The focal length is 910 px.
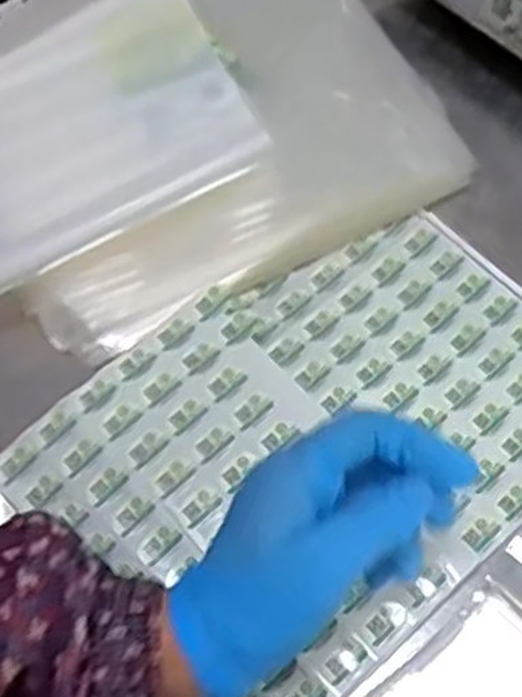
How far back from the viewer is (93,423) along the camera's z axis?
1.570 ft

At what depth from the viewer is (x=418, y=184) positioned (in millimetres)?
565

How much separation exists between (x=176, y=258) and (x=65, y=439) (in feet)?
0.405

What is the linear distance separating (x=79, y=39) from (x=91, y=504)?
31.7 centimetres

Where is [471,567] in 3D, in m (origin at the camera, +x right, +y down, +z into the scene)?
(0.106, 0.110, 0.443)

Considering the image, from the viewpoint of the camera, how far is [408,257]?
550 mm

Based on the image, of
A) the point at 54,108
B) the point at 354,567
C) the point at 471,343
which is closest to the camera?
the point at 354,567

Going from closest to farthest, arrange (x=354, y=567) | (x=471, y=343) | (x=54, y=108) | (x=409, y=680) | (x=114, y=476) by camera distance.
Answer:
(x=354, y=567) < (x=409, y=680) < (x=114, y=476) < (x=471, y=343) < (x=54, y=108)

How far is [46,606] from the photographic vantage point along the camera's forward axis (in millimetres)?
315

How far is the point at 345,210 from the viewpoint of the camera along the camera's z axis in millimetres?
556

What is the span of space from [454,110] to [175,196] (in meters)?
0.196

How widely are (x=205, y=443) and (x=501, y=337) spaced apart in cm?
18.1

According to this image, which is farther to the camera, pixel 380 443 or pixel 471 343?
pixel 471 343

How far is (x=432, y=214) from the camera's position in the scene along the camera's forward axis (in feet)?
1.843

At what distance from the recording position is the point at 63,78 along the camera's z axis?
1.982 ft

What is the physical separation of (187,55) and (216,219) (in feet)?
0.425

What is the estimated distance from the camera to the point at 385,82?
60.5 cm

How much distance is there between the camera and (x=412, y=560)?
36.1 cm

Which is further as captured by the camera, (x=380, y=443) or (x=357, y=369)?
(x=357, y=369)

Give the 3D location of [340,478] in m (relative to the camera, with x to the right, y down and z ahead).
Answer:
(0.031, 0.050, 0.346)

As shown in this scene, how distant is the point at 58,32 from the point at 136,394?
27.4cm

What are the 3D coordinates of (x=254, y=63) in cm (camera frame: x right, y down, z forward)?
(-0.3, -17.8, 61.1)

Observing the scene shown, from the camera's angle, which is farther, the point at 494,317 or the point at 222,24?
the point at 222,24
